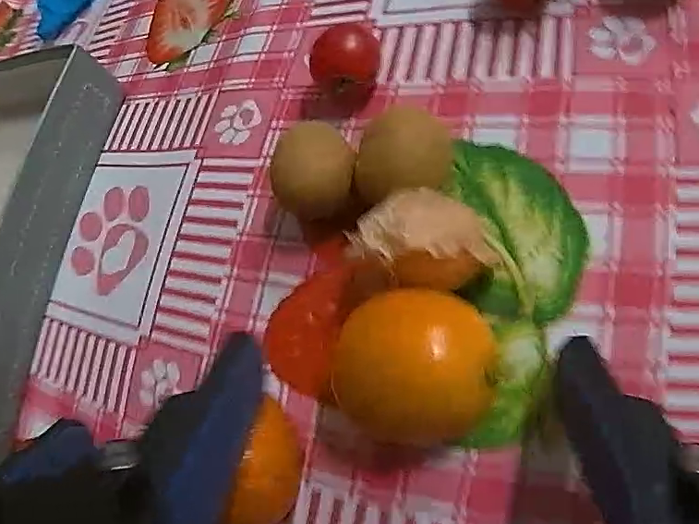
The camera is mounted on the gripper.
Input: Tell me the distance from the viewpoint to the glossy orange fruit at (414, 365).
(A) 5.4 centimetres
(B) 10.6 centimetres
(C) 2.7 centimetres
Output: B
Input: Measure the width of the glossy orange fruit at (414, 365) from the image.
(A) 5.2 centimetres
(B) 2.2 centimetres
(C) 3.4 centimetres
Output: C
